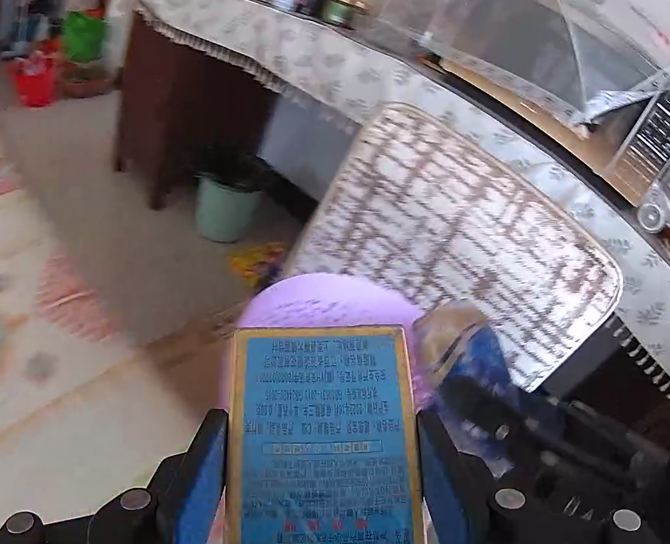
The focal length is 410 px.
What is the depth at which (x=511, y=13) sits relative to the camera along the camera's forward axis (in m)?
0.63

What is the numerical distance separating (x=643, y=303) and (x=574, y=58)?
0.47 meters

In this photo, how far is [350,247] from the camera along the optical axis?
604 mm

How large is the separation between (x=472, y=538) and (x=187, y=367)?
20.16 inches

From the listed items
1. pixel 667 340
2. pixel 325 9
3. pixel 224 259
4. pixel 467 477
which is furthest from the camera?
pixel 224 259

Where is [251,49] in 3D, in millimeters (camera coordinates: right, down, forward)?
(-214, -595, 964)

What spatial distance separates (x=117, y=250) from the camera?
1305 mm

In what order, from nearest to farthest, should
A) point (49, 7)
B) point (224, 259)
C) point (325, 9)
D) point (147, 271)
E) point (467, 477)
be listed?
point (467, 477) → point (325, 9) → point (147, 271) → point (224, 259) → point (49, 7)

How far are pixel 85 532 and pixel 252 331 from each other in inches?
3.11

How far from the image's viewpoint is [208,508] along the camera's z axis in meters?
0.08

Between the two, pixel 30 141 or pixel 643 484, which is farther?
pixel 30 141

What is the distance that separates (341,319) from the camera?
39.1 centimetres

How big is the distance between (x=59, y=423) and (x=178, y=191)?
1560 millimetres

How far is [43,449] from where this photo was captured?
0.18 meters

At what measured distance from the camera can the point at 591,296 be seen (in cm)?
45.7

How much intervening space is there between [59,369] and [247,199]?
1.25 metres

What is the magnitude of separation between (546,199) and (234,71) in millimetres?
1259

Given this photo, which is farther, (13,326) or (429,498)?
(13,326)

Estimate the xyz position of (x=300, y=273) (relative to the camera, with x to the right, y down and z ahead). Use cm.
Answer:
(-5.5, 0.2, 65.8)

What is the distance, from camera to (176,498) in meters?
0.07

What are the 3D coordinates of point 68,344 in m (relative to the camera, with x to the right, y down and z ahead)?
(-0.181, 0.046, 0.234)

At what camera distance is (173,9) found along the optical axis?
106.5 centimetres

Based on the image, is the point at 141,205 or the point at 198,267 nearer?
the point at 198,267
